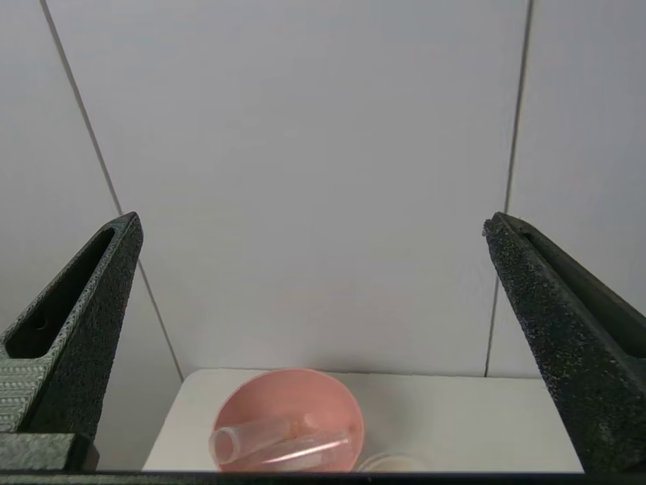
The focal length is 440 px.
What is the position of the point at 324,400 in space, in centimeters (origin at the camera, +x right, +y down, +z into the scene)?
(0.0, 17.8, 49.4)

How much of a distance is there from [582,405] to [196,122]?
0.395 metres

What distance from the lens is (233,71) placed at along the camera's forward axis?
0.383 metres

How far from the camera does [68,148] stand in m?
0.431

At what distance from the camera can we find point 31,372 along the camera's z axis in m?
0.066

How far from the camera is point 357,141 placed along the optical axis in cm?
41.1

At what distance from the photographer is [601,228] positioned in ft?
1.445

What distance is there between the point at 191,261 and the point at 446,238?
28.4 centimetres

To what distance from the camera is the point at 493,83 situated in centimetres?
37.6

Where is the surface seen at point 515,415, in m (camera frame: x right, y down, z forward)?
(0.211, 0.192, 0.503)

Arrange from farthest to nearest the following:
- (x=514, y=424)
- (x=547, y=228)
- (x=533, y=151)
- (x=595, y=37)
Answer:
1. (x=514, y=424)
2. (x=547, y=228)
3. (x=533, y=151)
4. (x=595, y=37)

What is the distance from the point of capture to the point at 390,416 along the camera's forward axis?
51.6 cm

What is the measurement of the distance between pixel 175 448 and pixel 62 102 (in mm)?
406

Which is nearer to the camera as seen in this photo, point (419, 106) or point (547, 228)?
point (419, 106)

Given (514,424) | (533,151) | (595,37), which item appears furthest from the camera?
(514,424)

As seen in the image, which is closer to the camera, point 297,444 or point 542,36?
point 542,36

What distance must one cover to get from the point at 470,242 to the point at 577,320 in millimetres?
386

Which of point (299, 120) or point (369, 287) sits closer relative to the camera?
point (299, 120)

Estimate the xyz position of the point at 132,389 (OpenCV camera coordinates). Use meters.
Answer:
(-0.293, 0.226, 0.641)

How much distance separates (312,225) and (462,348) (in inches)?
9.47

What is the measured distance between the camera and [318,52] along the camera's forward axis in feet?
1.218

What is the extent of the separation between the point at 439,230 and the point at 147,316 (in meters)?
0.377

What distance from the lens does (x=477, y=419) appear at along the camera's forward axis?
50.2 cm
